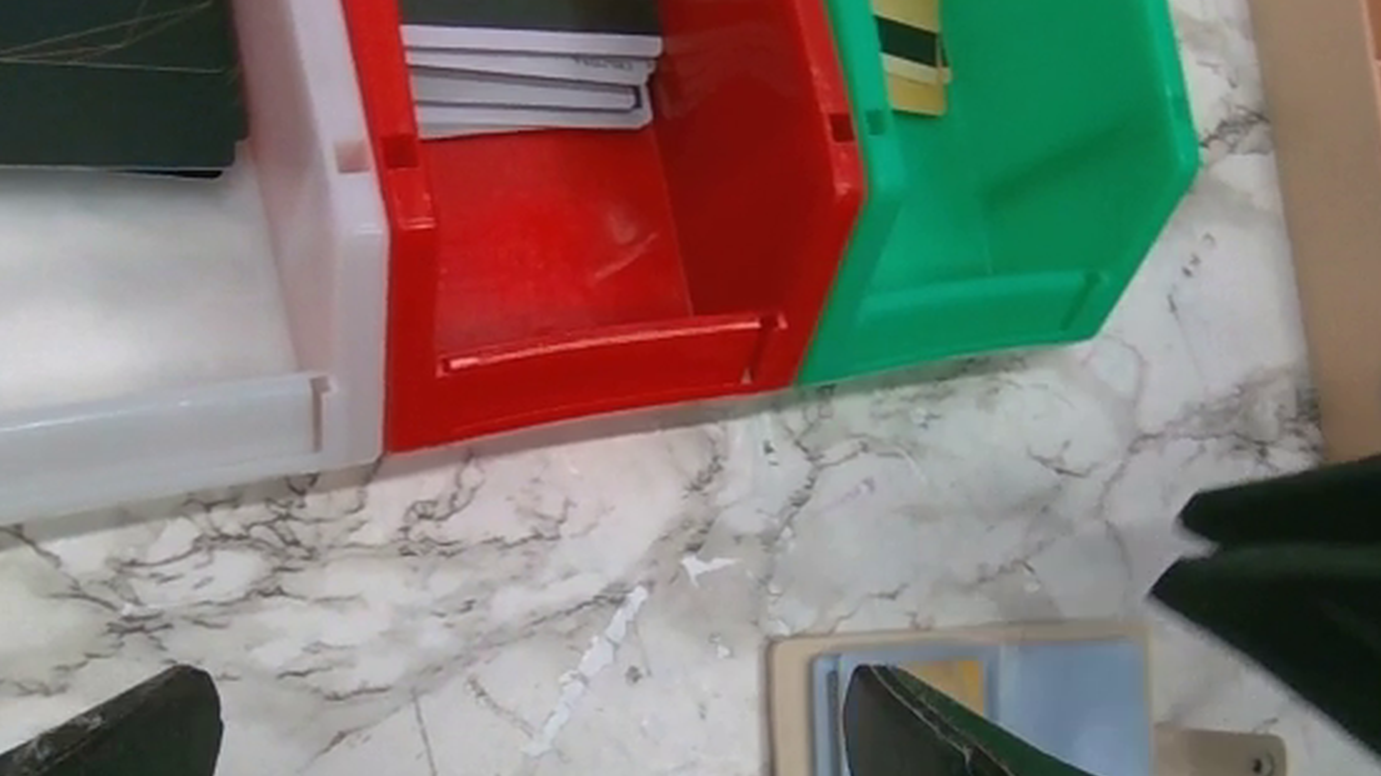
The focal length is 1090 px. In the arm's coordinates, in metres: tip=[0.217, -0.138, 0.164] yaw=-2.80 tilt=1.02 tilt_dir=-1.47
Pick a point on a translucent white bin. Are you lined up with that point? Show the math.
Translucent white bin: pixel (21, 341)
Spot straight below the gripper: (348, 679)
Offset right in the picture ≈ -0.082 m
Offset up in the picture ≈ 0.082 m
Picture right, in the arm's axes = (cos(yaw), sin(yaw)) = (cos(-2.80), sin(-2.80)) = (-0.942, -0.335)
Picture up, in the arm's axes = (-sin(yaw), cos(yaw)) = (0.335, -0.942)
Move = offset right · picture right + offset up · picture up = -0.082 · (-0.942, -0.335) + 0.082 · (0.335, -0.942) = (0.105, -0.050) m
Goal = tip + move = (0.217, -0.138) + (0.105, -0.050) = (0.322, -0.188) m
Distance to move = √(0.105² + (-0.050)²) = 0.116 m
Lined up (within 0.02 m)? 0.116 ≥ 0.02, so no
